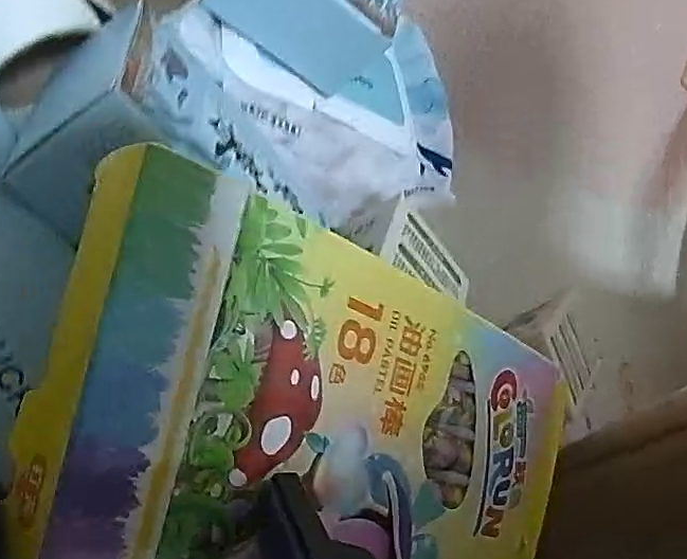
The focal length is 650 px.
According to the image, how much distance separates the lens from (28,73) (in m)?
0.161

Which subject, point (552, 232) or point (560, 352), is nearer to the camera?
point (560, 352)

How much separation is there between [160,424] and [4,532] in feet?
0.104

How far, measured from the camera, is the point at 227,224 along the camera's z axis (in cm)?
11.1

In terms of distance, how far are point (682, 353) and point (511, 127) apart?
11.26 inches

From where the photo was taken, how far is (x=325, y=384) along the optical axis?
12.7 centimetres

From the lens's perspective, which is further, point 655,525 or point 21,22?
point 655,525

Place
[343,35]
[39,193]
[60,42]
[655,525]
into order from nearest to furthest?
[39,193] < [60,42] < [343,35] < [655,525]

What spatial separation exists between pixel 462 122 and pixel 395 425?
310mm

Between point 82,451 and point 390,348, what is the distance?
0.072 metres

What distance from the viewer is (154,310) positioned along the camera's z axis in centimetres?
10.0

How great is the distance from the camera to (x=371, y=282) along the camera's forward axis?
138mm

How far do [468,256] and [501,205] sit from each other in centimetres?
8.0

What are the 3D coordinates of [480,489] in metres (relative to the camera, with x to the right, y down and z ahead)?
(0.040, 0.056, 0.171)

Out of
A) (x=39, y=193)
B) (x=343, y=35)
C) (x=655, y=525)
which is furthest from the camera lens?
(x=655, y=525)

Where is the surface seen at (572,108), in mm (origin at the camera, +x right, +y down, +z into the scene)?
(185, -131, 476)

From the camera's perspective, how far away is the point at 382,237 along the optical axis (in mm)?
219

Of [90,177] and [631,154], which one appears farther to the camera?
[631,154]

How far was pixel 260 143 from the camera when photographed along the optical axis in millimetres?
184

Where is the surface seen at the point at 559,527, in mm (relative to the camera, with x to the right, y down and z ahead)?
(115, 118, 298)

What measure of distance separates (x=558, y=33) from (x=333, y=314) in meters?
0.378

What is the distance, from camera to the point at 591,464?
11.54 inches

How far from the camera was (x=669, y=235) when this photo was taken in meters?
0.573
